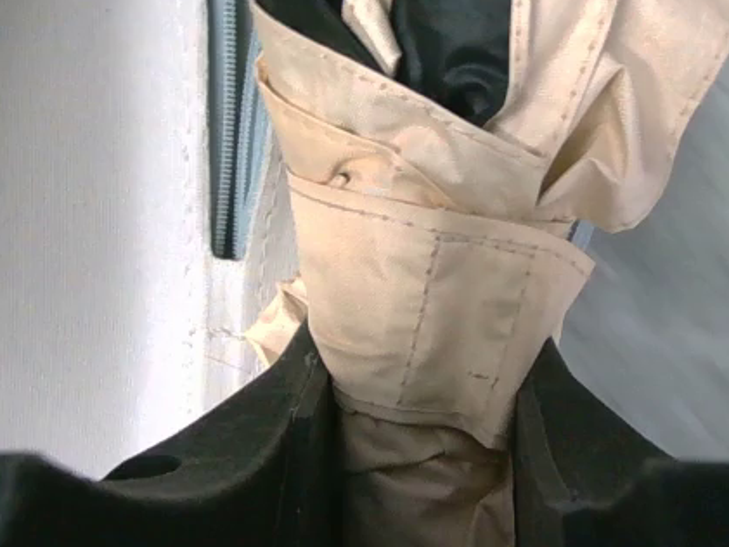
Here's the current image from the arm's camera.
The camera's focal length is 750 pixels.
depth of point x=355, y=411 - 0.108 metres
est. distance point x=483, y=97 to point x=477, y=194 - 0.013 metres
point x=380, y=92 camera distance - 0.102 metres
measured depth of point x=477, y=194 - 0.103 metres
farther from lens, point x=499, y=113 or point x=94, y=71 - point x=94, y=71
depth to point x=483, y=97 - 0.101 metres
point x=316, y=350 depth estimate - 0.117 metres
